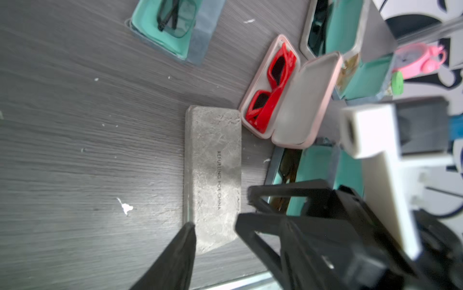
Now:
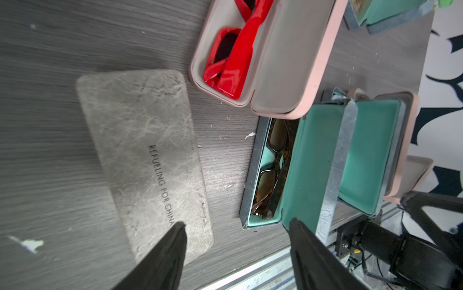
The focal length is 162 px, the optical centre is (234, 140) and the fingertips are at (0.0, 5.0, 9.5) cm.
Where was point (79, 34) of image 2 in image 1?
[188, 84]
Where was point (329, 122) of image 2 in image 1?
[321, 157]
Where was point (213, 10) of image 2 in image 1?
[255, 79]
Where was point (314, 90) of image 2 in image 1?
[315, 133]
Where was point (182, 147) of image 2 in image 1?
[234, 156]
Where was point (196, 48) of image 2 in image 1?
[244, 99]
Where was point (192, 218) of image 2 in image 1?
[231, 208]
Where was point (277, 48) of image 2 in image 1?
[291, 106]
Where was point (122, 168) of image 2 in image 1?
[202, 161]
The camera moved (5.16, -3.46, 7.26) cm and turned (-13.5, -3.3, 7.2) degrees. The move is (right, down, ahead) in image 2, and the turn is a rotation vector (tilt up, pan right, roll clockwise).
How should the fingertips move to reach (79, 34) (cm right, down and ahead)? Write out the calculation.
Same point in image 1: (188, 84)
Lens distortion: small
Without the rotation = (188, 84) rotated by (13.5, 3.3, -7.2) degrees = (183, 45)
Shift in x = 183 - 79 = 104 px
Pixels from centre = 183 - 234 = -51 px
Depth = (focal length * move right - pixels from centre * move ahead) / shift = (162 * 5.16 - (-51) * 7.26) / 104 = (835.92 - (-370.26)) / 104 = 1206.18 / 104 = 11.6 cm
Right of the camera ~ -11.2 cm
Down from the camera ~ -7.1 cm
From the fingertips = (right, down, depth) - fingertips = (-11.2, -7.1, 11.6) - (0.0, 5.0, 9.5) = (-11.2, -12.1, 2.1) cm
Between the fingers? no
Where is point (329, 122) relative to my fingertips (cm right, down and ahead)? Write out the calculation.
Same point in image 1: (321, 157)
Lens distortion: small, but non-square pixels can throw off triangulation
Depth ~ 17.8 cm
Right of the camera = (x - centre x) * depth / focal length = (329 - 234) * 17.8 / 162 = 10.4 cm
Down from the camera = (y - centre y) * depth / focal length = (122 - 140) * 17.8 / 162 = -2.0 cm
From the fingertips = (right, down, depth) - fingertips = (10.4, -2.0, 17.8) - (0.0, 5.0, 9.5) = (10.4, -7.0, 8.3) cm
Between the fingers? no
